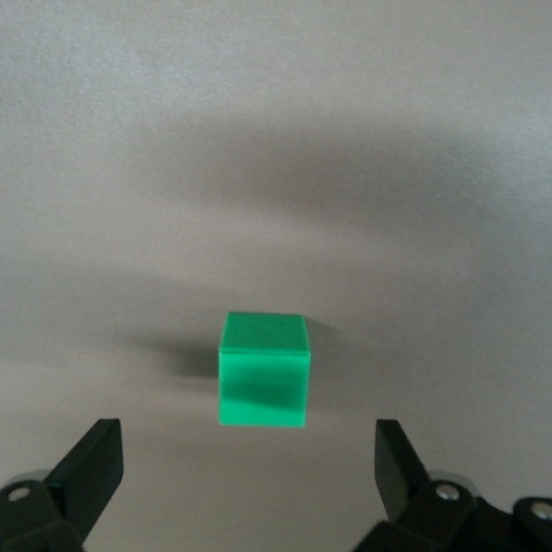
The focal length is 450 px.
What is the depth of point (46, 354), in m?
0.199
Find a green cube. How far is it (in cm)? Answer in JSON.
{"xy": [265, 368], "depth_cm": 16.0}
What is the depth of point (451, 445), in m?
0.217
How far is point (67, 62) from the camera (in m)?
0.160
